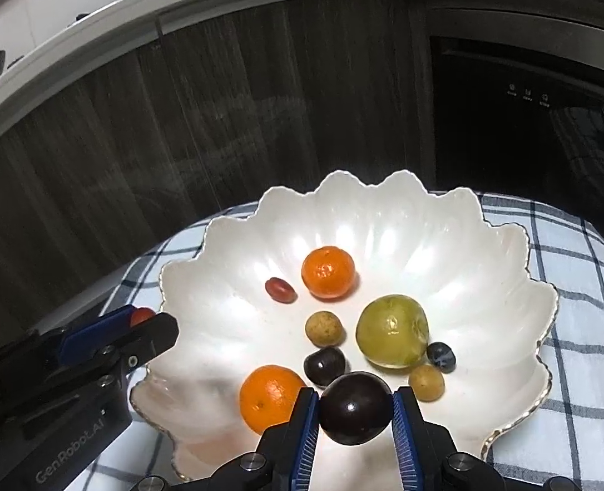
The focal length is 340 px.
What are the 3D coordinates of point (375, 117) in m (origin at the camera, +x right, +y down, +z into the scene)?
(0.122, -0.232, 0.574)

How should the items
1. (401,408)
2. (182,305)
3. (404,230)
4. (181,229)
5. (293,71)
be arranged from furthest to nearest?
(181,229) → (293,71) → (404,230) → (182,305) → (401,408)

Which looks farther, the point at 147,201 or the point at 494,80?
the point at 147,201

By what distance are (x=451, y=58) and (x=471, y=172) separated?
0.203 m

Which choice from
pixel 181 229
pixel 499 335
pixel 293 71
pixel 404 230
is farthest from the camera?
pixel 181 229

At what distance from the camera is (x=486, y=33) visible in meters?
0.363

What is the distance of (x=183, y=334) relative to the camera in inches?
9.97

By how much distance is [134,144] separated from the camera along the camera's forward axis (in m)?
0.447

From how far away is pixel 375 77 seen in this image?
0.532 meters

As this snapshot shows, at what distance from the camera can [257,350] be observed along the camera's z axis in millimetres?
261

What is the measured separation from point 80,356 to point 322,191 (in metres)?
0.247

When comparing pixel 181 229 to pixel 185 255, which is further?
pixel 181 229

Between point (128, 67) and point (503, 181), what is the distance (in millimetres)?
581

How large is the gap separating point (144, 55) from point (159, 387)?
0.423m

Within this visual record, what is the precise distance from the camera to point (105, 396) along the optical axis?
0.306ft

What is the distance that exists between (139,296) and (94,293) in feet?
0.790

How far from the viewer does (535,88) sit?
0.336 metres

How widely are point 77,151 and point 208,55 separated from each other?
0.226m

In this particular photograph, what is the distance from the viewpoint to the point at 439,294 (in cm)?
25.5

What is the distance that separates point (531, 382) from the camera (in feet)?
0.427

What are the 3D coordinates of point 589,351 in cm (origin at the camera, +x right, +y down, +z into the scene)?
(20.8, 6.9, 17.6)

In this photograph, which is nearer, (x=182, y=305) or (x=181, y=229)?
(x=182, y=305)

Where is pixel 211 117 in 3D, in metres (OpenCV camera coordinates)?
(-0.138, -0.192, 0.475)
